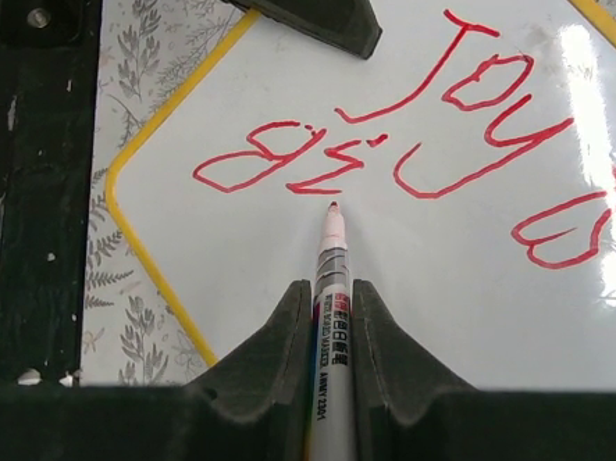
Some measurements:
**Question:** Which sits closer to the camera, point (156, 175) or point (227, 383), in this frame?
**Answer:** point (227, 383)

**Question:** depth from camera for point (224, 75)
**Answer:** It's roughly 242 millimeters from the lens.

**Question:** What's the camera depth reading for point (376, 372)?
**Answer:** About 86 millimeters.

